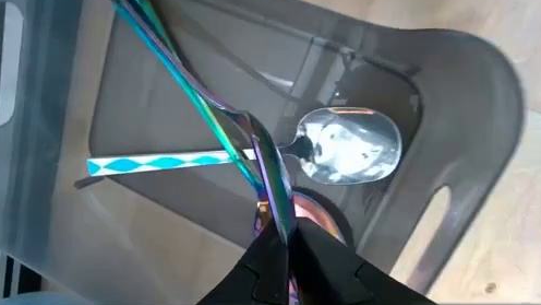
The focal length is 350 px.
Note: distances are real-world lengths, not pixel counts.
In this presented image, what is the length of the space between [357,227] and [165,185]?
0.107m

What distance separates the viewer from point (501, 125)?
0.490ft

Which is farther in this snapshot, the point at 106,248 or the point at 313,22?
the point at 106,248

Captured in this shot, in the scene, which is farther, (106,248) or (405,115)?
(106,248)

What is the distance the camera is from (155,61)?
187 millimetres

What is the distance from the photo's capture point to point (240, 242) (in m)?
0.192

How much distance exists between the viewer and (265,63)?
171 millimetres

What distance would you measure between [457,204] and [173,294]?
0.547 feet

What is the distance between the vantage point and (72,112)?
0.679 feet

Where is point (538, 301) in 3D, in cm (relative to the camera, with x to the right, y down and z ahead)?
(11.8, 6.5, 15.7)

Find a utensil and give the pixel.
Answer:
[262, 169]

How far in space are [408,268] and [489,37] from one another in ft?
0.346

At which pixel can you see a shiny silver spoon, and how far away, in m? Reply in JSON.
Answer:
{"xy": [348, 147], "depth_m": 0.152}

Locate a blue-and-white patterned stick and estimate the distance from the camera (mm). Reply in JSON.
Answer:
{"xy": [164, 164], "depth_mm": 191}

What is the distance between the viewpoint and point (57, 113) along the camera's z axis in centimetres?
21.1

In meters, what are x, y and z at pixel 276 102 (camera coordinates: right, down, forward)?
(0.003, -0.024, 0.173)

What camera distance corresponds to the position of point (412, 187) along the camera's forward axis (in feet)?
0.532

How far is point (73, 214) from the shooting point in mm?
224

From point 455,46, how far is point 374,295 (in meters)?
0.125

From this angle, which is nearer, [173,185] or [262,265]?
[262,265]
